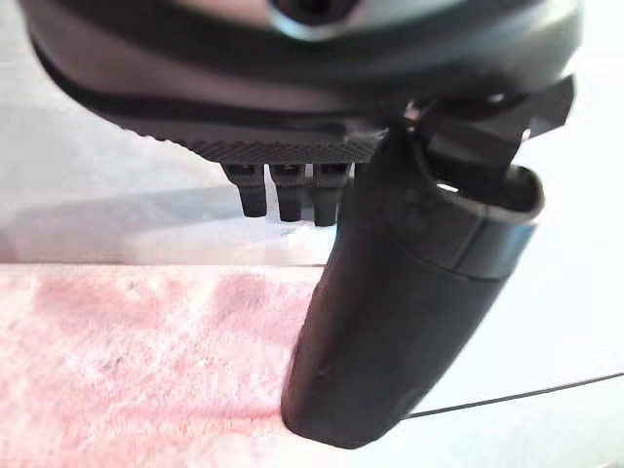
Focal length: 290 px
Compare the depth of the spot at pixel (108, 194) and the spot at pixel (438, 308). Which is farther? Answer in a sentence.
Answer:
The spot at pixel (108, 194) is deeper.
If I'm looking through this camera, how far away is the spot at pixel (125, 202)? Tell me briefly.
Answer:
Maybe 20.1 centimeters.
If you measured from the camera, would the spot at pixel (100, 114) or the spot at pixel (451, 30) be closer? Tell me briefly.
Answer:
Closer: the spot at pixel (451, 30)
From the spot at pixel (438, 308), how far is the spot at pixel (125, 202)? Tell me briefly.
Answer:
~21.6 centimeters
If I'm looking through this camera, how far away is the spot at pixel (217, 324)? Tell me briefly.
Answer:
Around 18.8 centimeters.
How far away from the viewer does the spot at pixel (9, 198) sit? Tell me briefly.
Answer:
About 18.1 centimeters.
